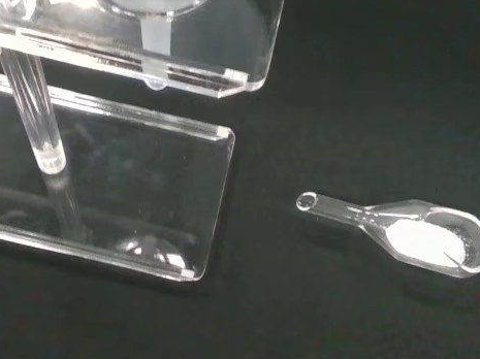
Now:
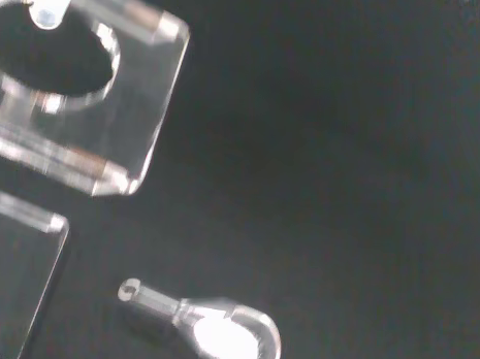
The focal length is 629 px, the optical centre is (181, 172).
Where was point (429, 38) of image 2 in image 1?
out of view
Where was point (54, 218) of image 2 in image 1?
[219, 130]
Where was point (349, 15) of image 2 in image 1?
out of view
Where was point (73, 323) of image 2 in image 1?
[255, 233]
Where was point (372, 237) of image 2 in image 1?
out of view
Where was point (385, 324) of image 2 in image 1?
out of view
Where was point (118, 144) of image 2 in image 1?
[235, 50]
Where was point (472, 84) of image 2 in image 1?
out of view
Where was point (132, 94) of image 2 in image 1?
out of view
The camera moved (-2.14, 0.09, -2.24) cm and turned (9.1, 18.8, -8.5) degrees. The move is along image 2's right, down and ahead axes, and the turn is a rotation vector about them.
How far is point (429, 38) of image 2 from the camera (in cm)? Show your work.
In image 1: out of view, so can't triangulate
Depth ≈ 68.1 cm
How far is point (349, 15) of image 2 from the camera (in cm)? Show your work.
In image 1: out of view, so can't triangulate
Depth ≈ 63.9 cm
